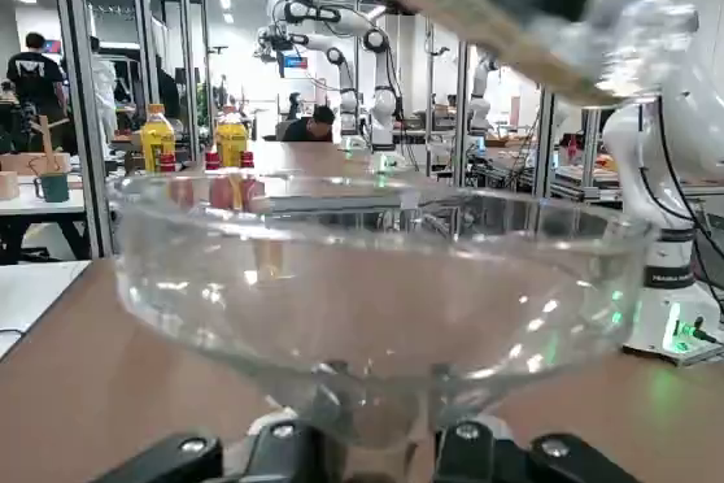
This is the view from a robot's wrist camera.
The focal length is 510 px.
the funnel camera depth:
8.9 cm
